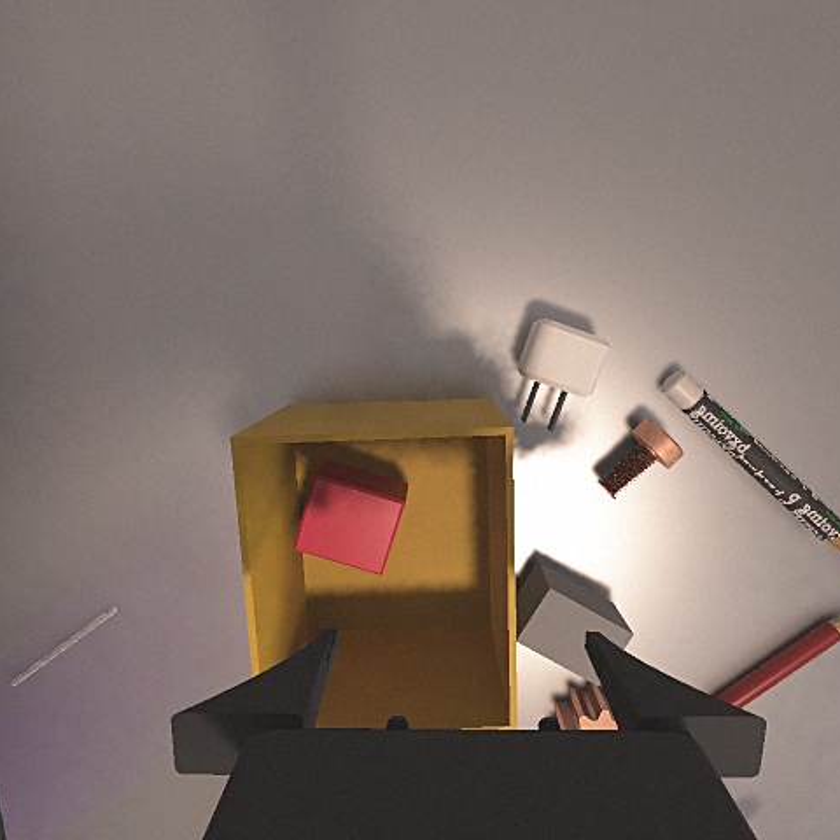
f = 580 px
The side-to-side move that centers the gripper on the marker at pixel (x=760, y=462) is 13.7 centimetres right.
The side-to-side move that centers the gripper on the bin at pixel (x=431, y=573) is 1.0 centimetres left.
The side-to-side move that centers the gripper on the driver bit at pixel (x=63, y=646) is 18.8 centimetres left.
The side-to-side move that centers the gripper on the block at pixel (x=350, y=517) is 4.4 centimetres left.
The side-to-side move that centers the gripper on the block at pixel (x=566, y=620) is 4.9 centimetres right.
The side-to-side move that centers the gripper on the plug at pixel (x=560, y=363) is 4.4 centimetres right.
